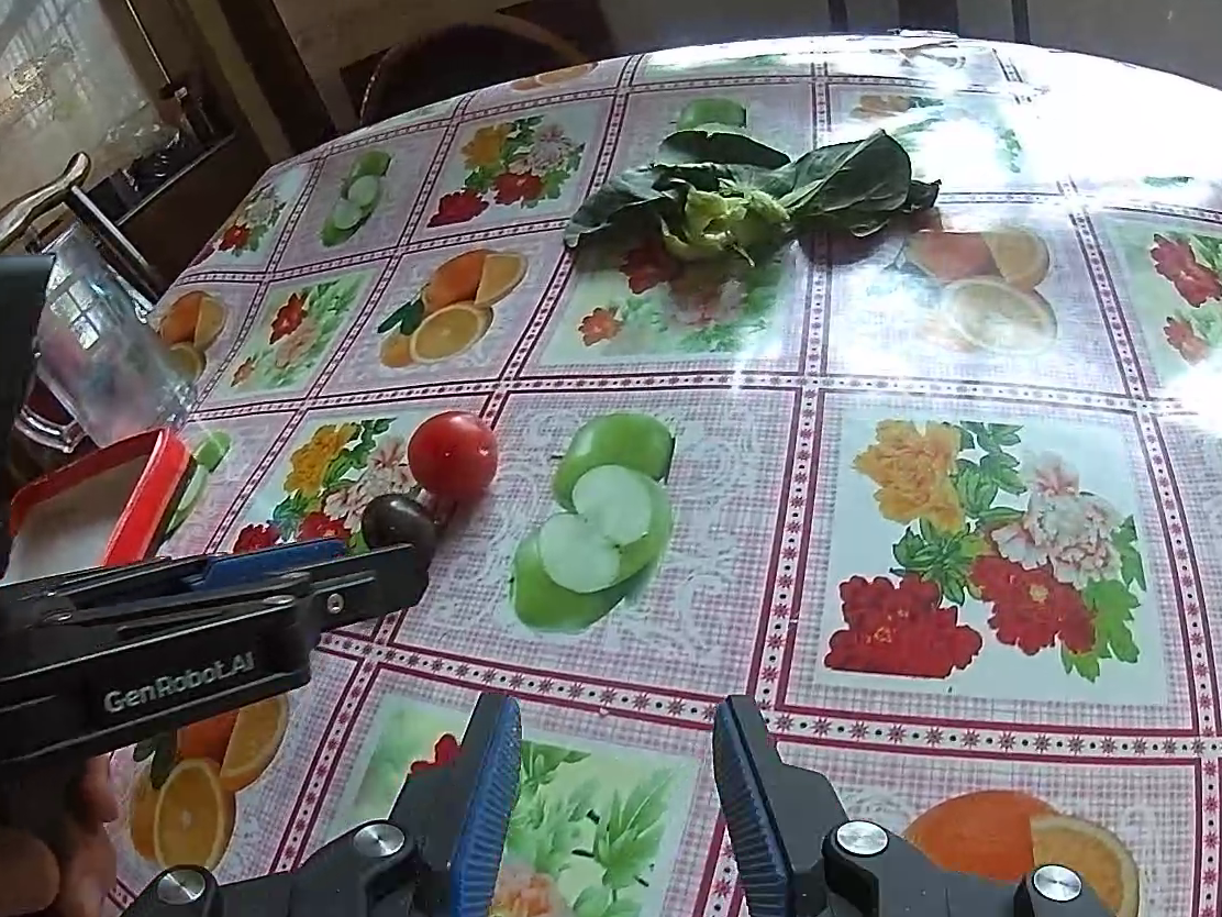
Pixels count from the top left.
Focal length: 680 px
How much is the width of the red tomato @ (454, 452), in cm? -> Roughly 3.1 cm
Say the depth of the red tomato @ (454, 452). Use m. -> Roughly 0.221 m
